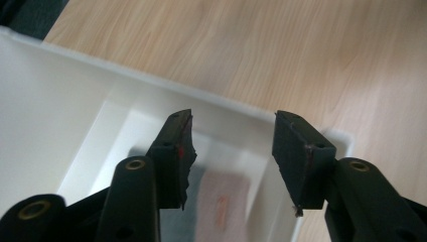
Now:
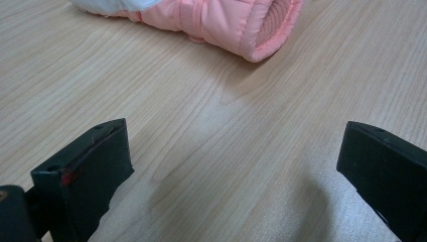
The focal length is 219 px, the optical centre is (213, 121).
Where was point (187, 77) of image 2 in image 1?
[318, 56]
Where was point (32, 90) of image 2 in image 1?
[239, 86]
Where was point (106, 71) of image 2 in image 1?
[271, 65]
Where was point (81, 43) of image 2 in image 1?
[243, 53]
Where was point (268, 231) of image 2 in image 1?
[388, 110]
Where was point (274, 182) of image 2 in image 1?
[383, 92]
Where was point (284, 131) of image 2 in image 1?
[379, 70]
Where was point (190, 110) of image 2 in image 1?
[330, 72]
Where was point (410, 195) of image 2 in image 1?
on the gripper
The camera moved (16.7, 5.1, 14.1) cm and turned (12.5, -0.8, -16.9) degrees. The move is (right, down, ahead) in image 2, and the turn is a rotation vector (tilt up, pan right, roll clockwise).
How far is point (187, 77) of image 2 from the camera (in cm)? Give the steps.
In image 1: (318, 56)
Lens distortion: small
With the camera's turn undone = (318, 56) rotated by (-12.5, 0.8, 16.9) degrees = (326, 137)
Parallax in x = 326 − 187 = 139 px
Pixels from centre = 326 − 213 = 113 px
Depth = (focal length × move right − pixels from centre × move ahead) ÷ parallax = (219 × 16.7 − 113 × 14.1) ÷ 139 = (3657.3 − 1593.3) ÷ 139 = 2064 ÷ 139 = 14.8 cm
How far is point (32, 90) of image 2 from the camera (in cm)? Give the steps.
In image 1: (239, 86)
Lens distortion: small
With the camera's turn undone = (239, 86) rotated by (-12.5, 0.8, 16.9) degrees = (244, 143)
Parallax in x = 244 − 32 = 212 px
Pixels from centre = 244 − 213 = 31 px
Depth = (focal length × move right − pixels from centre × move ahead) ÷ parallax = (219 × 16.7 − 31 × 14.1) ÷ 212 = (3657.3 − 437.1) ÷ 212 = 3220.2 ÷ 212 = 15.2 cm
